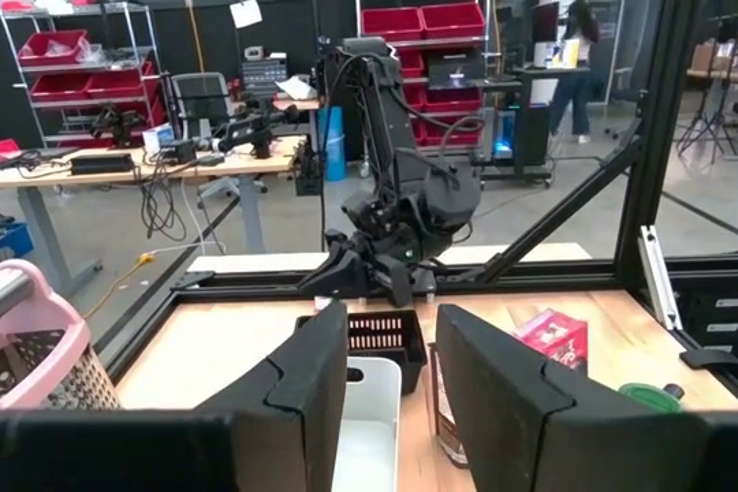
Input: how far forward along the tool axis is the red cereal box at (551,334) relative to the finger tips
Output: about 25.7 cm
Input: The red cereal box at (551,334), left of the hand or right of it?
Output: right
